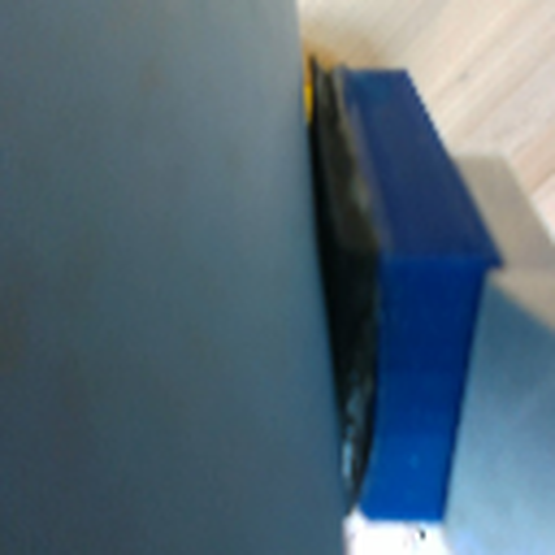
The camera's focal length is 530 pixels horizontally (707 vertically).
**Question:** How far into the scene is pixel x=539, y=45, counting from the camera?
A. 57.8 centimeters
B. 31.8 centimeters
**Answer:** B. 31.8 centimeters

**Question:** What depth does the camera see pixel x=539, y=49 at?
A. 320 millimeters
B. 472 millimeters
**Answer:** A. 320 millimeters

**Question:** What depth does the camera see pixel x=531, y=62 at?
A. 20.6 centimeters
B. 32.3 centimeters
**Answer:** B. 32.3 centimeters

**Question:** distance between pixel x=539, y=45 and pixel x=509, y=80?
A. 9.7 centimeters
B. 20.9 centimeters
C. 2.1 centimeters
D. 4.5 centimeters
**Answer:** C. 2.1 centimeters

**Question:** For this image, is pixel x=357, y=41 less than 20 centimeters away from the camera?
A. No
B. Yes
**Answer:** A. No

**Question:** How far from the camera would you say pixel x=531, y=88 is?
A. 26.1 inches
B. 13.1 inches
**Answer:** B. 13.1 inches

